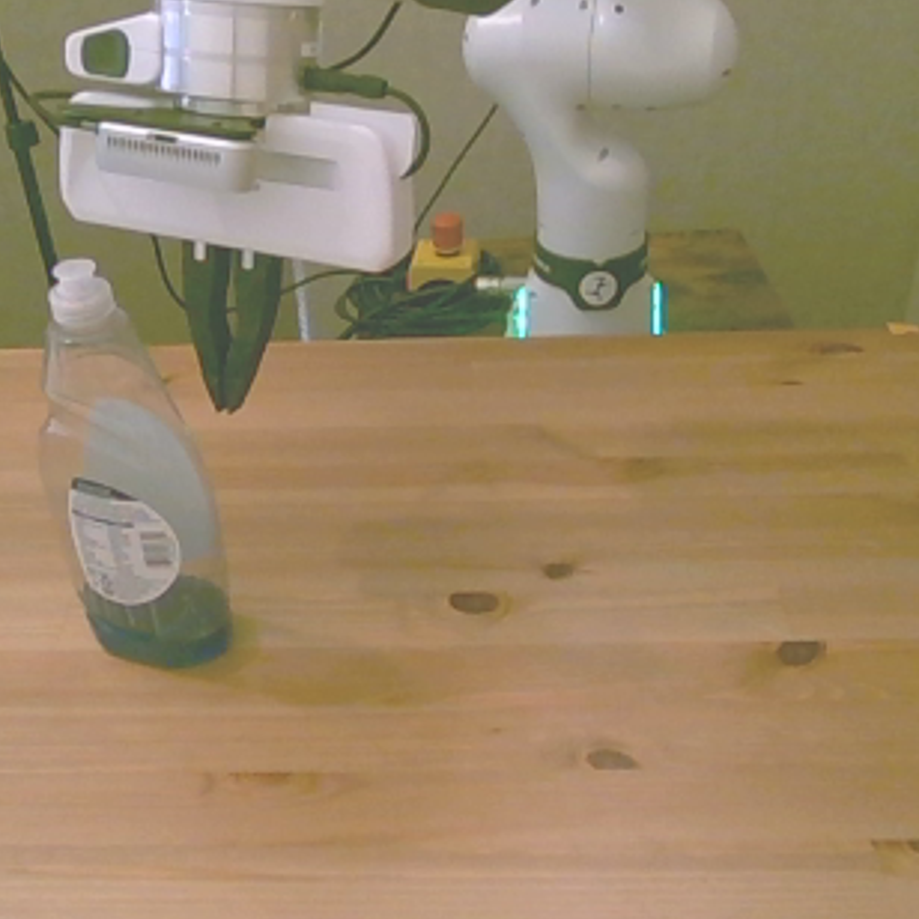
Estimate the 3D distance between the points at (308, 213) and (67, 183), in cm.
14.7
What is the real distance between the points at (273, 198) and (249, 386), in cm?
11.9
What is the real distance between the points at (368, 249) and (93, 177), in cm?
16.5
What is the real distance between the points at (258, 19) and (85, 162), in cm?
14.1
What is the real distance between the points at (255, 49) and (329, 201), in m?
0.08
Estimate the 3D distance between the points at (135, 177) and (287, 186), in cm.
9.2
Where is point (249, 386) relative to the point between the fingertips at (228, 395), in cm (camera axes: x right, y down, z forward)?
1.3, -0.5, -0.6
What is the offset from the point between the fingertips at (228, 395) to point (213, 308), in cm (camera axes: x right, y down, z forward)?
-0.4, -4.8, -2.8
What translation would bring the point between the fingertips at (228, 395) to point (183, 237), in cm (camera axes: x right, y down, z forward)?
-1.8, -8.6, -3.9
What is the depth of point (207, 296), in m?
0.65
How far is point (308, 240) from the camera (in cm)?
60.5
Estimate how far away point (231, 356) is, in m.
0.66
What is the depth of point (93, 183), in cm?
64.0
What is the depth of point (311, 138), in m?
0.58
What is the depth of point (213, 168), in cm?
61.1
